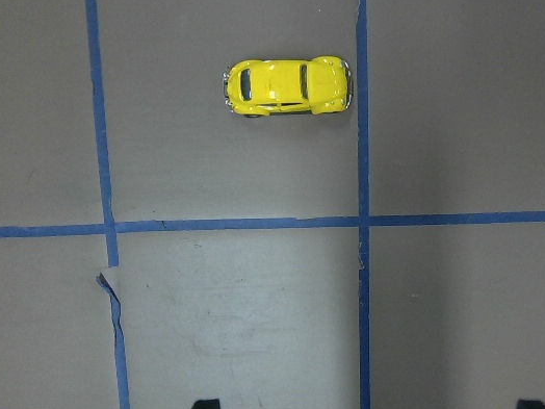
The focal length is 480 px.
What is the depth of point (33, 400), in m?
0.48
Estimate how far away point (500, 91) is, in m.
0.44
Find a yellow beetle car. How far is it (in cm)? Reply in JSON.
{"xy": [258, 86], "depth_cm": 41.3}
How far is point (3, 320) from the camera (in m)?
0.47
